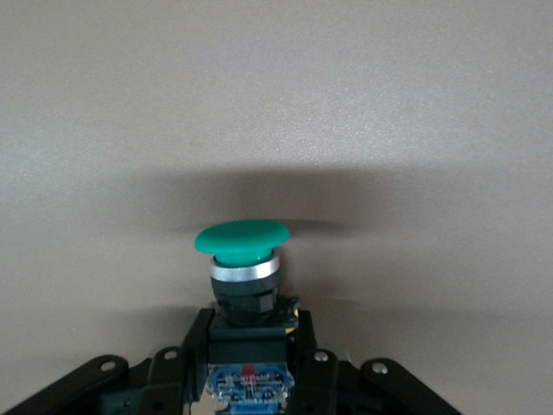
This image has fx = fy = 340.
Query: Depth reading at the surface at (410, 237) (cm)? Use a full sentence.
Result: The depth of the surface at (410, 237) is 14.9 centimetres.
Query: Tell me which of the surface at (196, 376) and the surface at (356, 111) is more distant from the lens. Use a full sentence.
Result: Looking at the surface at (196, 376) and the surface at (356, 111), the one further back is the surface at (356, 111).
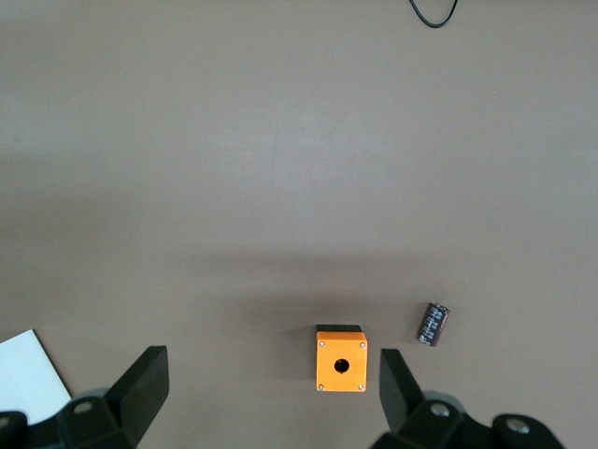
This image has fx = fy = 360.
Query: Depth reading at the cube seen at (341, 360) (cm)? Use a full sentence.
Result: The depth of the cube seen at (341, 360) is 53.9 centimetres.
Query: Tell me which of the surface at (123, 428) and the surface at (244, 274) is more distant from the lens. Use a full sentence.
Result: Looking at the surface at (123, 428) and the surface at (244, 274), the one further back is the surface at (244, 274).
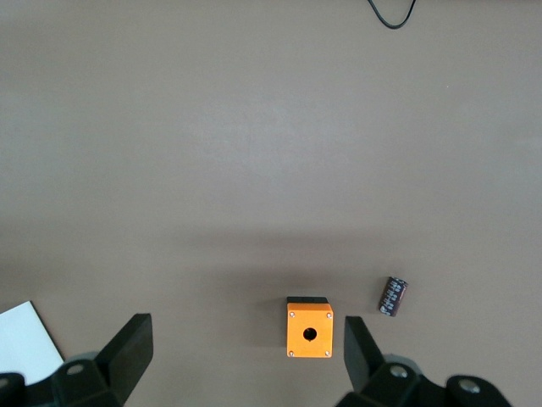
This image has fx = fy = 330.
Query: Depth reading at the orange cube seen at (310, 330) (cm)? Use a full sentence.
Result: The depth of the orange cube seen at (310, 330) is 53.9 centimetres.
